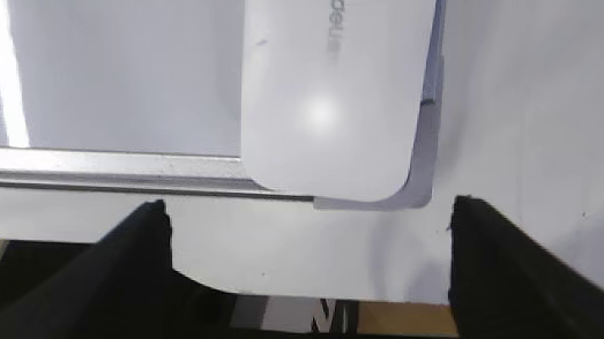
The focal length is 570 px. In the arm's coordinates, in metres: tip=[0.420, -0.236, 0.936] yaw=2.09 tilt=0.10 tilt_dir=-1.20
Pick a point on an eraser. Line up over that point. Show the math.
Eraser: pixel (338, 22)
Spot straight below the gripper: (326, 102)
Error right in the picture ≈ 0.003 m
Error up in the picture ≈ 0.028 m
Picture right, in the arm's axes = (cos(yaw), sin(yaw)) = (cos(2.09), sin(2.09)) = (-0.496, 0.868)
Picture up, in the arm's axes = (-sin(yaw), cos(yaw)) = (-0.868, -0.496)
Move = error right × picture right + error up × picture up = 0.003 × (-0.496, 0.868) + 0.028 × (-0.868, -0.496) = (-0.026, -0.011) m
Goal = tip + move = (0.420, -0.236) + (-0.026, -0.011) = (0.394, -0.247) m
Distance to move = √((-0.026)² + (-0.011)²) = 0.028 m
Lined up before moving (within 0.02 m)? 0.028 ≥ 0.02, so no
